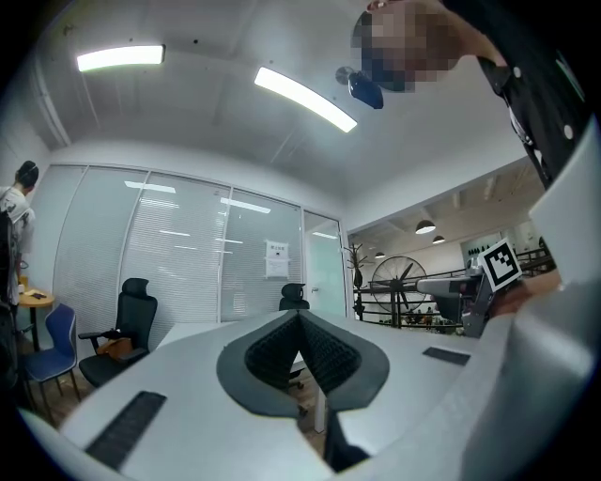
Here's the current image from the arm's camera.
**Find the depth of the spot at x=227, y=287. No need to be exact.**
approximately 1.4 m

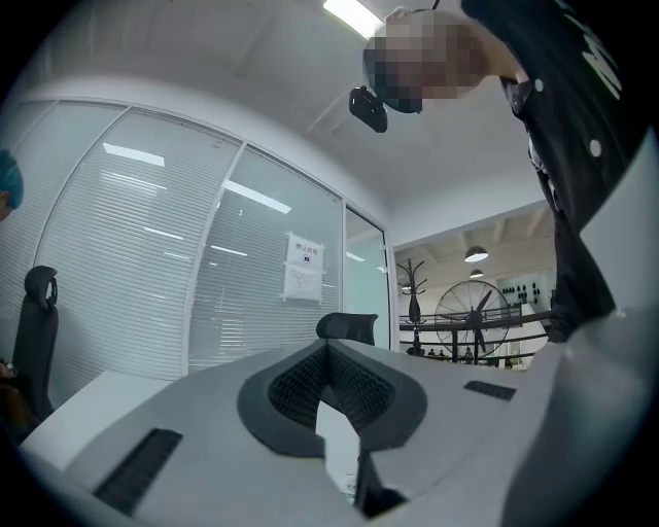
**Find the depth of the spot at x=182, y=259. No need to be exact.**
approximately 0.6 m

